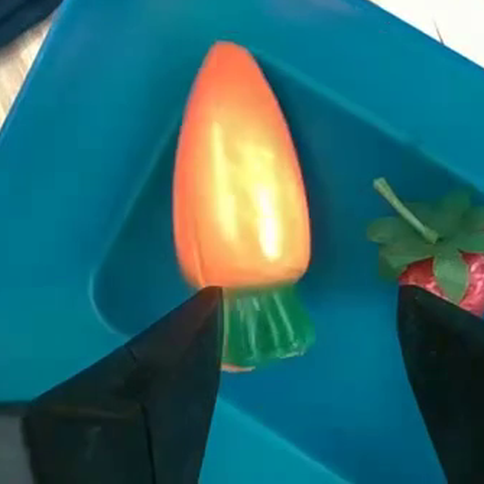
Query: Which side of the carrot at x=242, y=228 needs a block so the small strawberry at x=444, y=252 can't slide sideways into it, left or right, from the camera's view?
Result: right
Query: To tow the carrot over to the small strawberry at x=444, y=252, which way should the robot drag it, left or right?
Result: right
